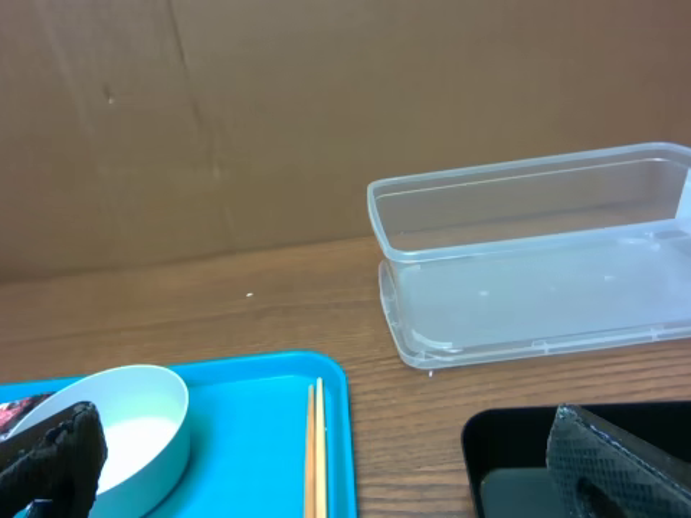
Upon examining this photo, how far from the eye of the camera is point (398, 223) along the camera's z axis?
49.5cm

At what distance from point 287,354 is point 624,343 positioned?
0.885ft

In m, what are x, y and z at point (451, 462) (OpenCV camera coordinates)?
(0.067, 0.130, 0.300)

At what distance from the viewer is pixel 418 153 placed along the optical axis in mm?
588

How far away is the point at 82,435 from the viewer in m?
0.085

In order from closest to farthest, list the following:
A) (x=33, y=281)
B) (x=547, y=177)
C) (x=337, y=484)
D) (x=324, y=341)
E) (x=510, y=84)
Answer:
1. (x=337, y=484)
2. (x=324, y=341)
3. (x=547, y=177)
4. (x=510, y=84)
5. (x=33, y=281)

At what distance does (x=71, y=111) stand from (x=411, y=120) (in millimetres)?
413

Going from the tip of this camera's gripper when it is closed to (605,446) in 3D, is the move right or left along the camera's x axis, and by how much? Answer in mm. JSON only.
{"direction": "right", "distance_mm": 47}

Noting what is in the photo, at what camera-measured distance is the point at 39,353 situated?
1.568ft

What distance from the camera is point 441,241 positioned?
510 mm

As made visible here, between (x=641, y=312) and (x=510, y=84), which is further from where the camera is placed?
(x=510, y=84)

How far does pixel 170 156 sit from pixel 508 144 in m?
0.423

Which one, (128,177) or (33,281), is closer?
(128,177)

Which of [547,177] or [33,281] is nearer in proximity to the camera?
[547,177]

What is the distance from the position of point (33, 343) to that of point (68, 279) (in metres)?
0.161

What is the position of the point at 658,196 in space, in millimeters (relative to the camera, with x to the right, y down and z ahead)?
(325, -65, 496)

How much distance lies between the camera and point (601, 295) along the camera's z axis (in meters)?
0.365

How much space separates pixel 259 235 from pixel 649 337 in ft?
1.475

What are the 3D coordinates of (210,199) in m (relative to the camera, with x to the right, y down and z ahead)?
(-0.177, -0.079, 0.607)

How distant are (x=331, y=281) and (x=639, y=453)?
18.45 inches

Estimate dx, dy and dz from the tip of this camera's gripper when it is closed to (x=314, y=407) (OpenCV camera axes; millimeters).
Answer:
(-19, 77, 256)

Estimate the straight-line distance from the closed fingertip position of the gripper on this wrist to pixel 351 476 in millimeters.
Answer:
206

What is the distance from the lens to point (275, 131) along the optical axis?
569mm

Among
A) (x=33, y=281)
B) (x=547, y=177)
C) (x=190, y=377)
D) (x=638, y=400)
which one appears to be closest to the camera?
(x=638, y=400)

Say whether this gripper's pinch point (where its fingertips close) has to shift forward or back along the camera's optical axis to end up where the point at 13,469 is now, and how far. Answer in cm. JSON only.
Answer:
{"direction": "back", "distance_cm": 2.8}

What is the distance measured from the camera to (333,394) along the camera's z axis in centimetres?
35.8

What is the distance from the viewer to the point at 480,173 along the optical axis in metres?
0.479
